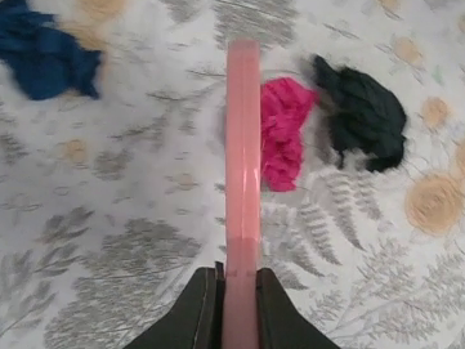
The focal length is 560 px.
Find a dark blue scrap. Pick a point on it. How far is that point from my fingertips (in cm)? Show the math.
Where the fingertips would meet: at (239, 272), depth ≈ 14.9 cm
Dark blue scrap: at (53, 67), depth ≈ 29.4 cm
Forward = object depth - fingertip depth = 29.4 - 14.9 = 14.5 cm
Right of the fingertips ≈ -10.1 cm
Down from the fingertips ≈ -9.1 cm
Distance = √(forward² + right² + down²) = √(14.5² + (-10.1)² + (-9.1)²) = 19.9 cm
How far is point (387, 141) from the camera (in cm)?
31.8
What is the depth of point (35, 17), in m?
0.290
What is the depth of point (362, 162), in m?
0.345
